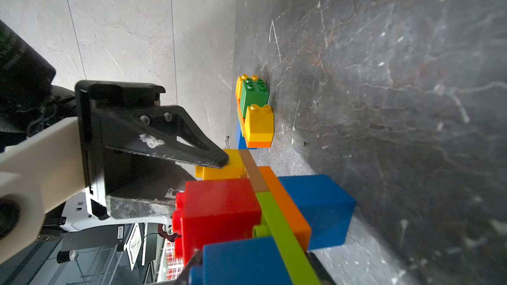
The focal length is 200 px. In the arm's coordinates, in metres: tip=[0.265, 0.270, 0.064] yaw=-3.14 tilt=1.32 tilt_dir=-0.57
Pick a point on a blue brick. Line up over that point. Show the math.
Blue brick: at (325, 205)
Where the gripper would land: (358, 248)
Offset right in the picture ≈ -0.002 m
Offset up in the picture ≈ 0.023 m
Picture right, in the arm's axes = (cos(yaw), sin(yaw)) = (cos(-3.14), sin(-3.14)) = (-1.000, -0.002)
Picture up, in the arm's axes = (-sin(yaw), cos(yaw)) = (0.002, -1.000)
Move = offset right · picture right + offset up · picture up = -0.002 · (-1.000, -0.002) + 0.023 · (0.002, -1.000) = (0.002, -0.023) m
Target = tip + move = (0.265, 0.270) + (0.002, -0.023) = (0.267, 0.247) m
Length of the move = √(0.002² + (-0.023)²) = 0.023 m
Lined up to begin with (within 0.02 m)? 0.023 ≥ 0.02, so no
